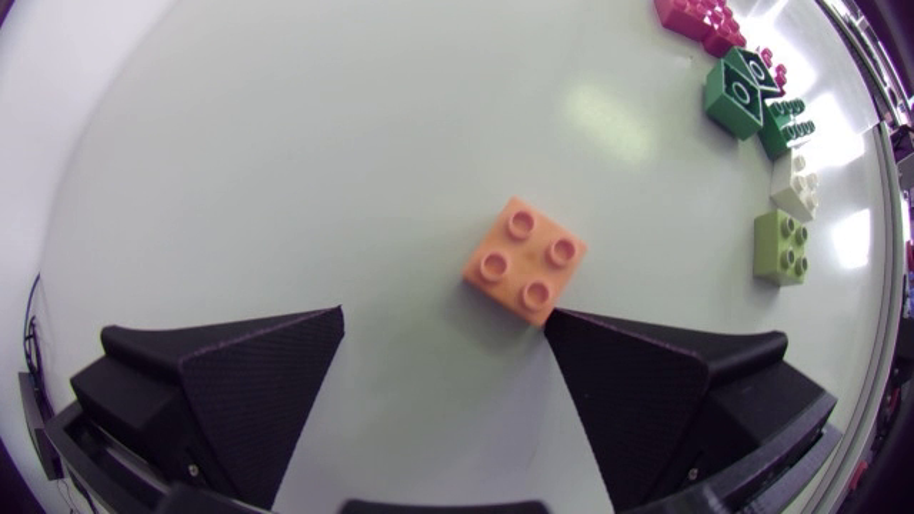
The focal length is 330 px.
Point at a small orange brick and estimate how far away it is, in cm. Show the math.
Pixel: (524, 259)
Edges: (498, 302), (552, 221)
Size in pixels = sqrt((552 - 498)**2 + (302 - 221)**2) = 97 px
Physical size ~ 3.0 cm
Distance from the camera = focal length * physical size / size in pixels = 330 * 3.0 / 97 = 10.2 cm
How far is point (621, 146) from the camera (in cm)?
12.4
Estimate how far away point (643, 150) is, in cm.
12.3
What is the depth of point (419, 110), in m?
0.136
